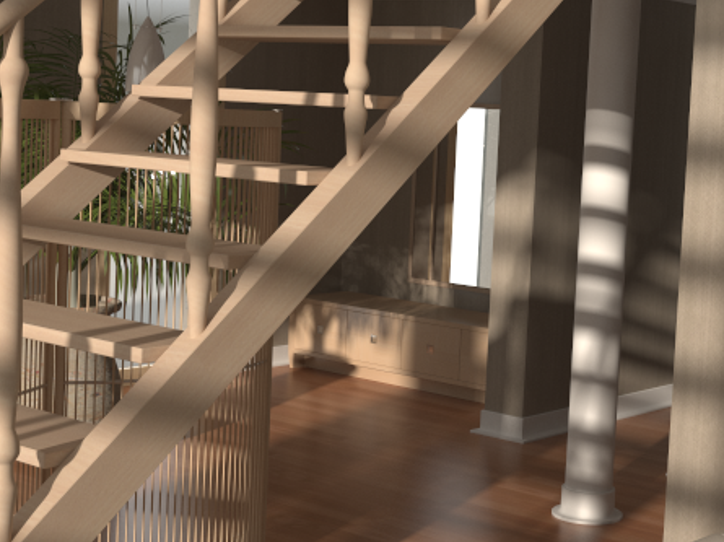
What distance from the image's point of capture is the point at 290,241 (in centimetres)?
299

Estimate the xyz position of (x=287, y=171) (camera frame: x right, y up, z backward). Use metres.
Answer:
(-0.16, 0.21, -3.14)

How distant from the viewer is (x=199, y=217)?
2.83m

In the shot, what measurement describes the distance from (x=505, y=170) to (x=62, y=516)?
5008 mm

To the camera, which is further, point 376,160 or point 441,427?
point 441,427

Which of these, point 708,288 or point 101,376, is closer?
point 708,288

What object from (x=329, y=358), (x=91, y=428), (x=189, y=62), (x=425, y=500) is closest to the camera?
(x=91, y=428)

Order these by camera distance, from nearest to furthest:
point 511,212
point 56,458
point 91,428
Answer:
point 56,458 < point 91,428 < point 511,212

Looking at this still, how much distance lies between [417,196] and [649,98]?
1.83 meters

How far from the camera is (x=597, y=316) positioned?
5887 mm

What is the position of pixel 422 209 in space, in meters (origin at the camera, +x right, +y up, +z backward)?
(0.39, 0.39, -9.19)

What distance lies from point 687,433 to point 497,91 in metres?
4.85

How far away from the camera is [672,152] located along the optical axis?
823 cm

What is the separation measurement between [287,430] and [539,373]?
4.36ft

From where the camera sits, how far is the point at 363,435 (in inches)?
293

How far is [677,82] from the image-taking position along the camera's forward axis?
26.9ft

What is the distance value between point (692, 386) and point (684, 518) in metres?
0.39

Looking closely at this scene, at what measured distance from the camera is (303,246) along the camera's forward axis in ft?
9.90

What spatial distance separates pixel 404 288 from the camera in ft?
30.7

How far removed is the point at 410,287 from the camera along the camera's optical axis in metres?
9.31

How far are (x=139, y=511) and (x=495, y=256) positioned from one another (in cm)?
242

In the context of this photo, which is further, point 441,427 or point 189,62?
point 441,427

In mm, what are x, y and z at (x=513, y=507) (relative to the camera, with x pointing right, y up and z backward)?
(649, -1010, -6173)
